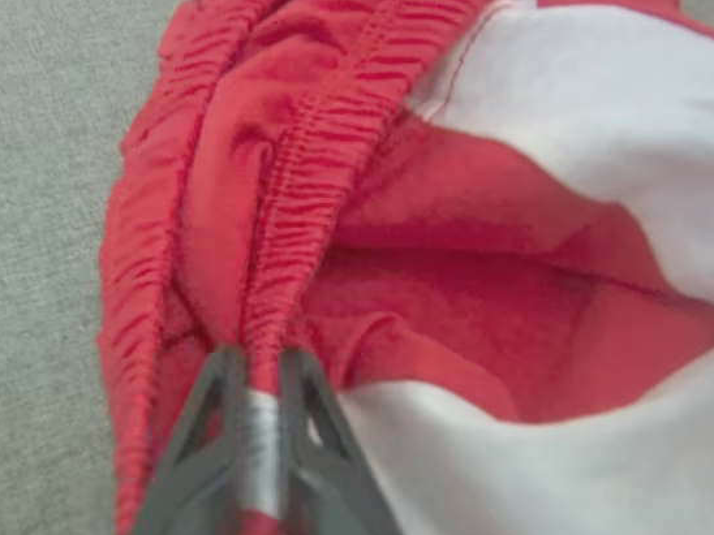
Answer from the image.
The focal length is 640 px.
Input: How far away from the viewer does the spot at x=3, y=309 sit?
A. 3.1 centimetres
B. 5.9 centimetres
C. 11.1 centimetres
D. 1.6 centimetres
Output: C
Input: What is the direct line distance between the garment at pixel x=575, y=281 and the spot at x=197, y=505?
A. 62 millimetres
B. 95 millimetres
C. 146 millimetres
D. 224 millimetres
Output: B
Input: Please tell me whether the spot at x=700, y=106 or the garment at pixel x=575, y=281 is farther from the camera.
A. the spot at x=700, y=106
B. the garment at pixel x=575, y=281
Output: B
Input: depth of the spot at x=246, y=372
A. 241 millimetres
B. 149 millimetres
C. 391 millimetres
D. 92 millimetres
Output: D
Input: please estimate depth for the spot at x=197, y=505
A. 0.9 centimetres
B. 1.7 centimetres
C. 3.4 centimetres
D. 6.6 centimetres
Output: D
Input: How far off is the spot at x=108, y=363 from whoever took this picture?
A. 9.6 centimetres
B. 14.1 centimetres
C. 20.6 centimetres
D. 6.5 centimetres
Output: A
